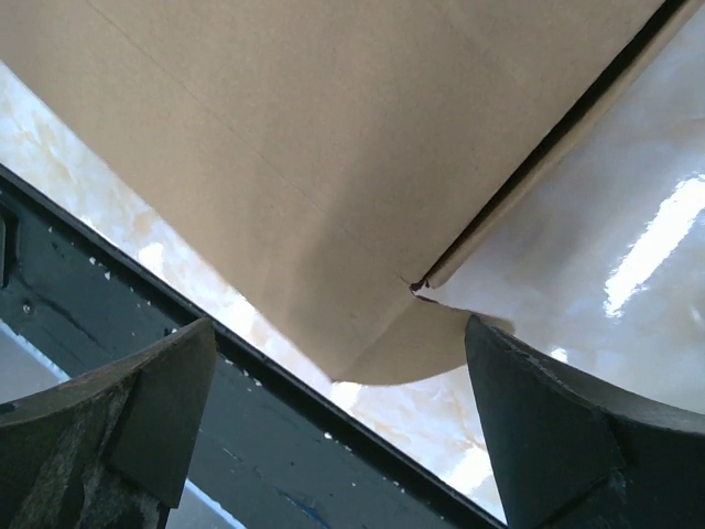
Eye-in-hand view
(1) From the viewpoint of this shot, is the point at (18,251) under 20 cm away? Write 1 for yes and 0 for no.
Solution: 0
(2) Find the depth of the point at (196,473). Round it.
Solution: Estimated at 31 cm.
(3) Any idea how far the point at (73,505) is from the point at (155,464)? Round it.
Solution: They're about 3 cm apart.
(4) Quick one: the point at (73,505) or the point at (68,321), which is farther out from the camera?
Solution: I think the point at (68,321).
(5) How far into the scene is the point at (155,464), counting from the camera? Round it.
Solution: 10 cm, roughly.
